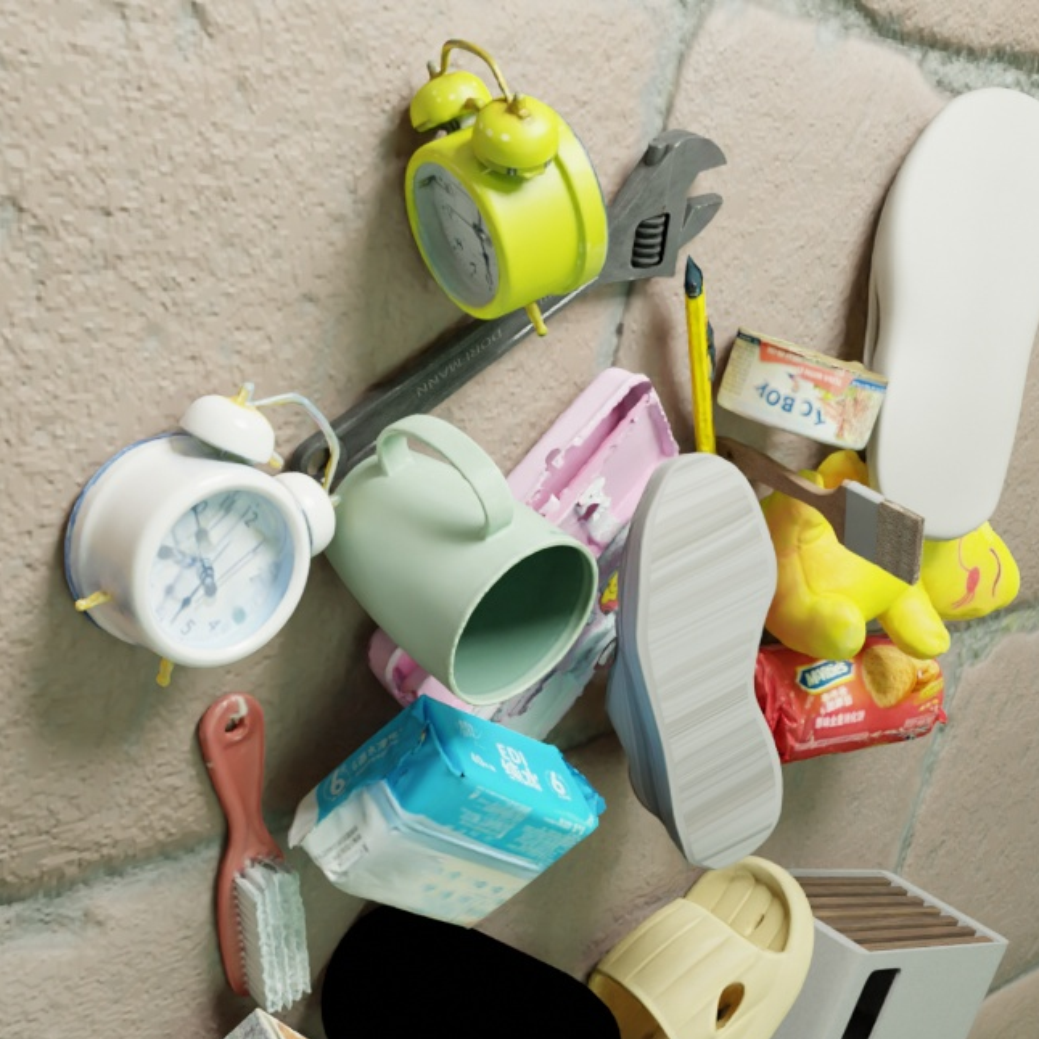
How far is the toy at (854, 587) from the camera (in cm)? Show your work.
Edges: (775, 558), (1014, 560)
Actual span across the view ≈ 14.6 cm
Span in the image = √((1014 − 775)² + (560 − 558)²) = 239 px
Focal length ≈ 1480 px
Depth = focal length × actual span / span in the image = 1480 × 14.6 / 239 = 90.4 cm
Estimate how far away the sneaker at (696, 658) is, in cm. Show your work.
Edges: (686, 454), (699, 868)
Actual span across the view ≈ 22.1 cm
Span in the image = √((699 − 686)² + (868 − 454)²) = 414 px
Depth = focal length × actual span / span in the image = 1480 × 22.1 / 414 = 79.0 cm
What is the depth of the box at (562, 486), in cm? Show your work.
Edges: (659, 396), (397, 703)
Actual span across the view ≈ 20.7 cm
Span in the image = √((659 − 397)² + (703 − 396)²) = 404 px
Depth = focal length × actual span / span in the image = 1480 × 20.7 / 404 = 75.8 cm
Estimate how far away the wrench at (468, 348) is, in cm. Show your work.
Edges: (338, 474), (720, 147)
Actual span across the view ≈ 23.3 cm
Span in the image = √((720 − 338)² + (474 − 147)²) = 503 px
Depth = focal length × actual span / span in the image = 1480 × 23.3 / 503 = 68.6 cm
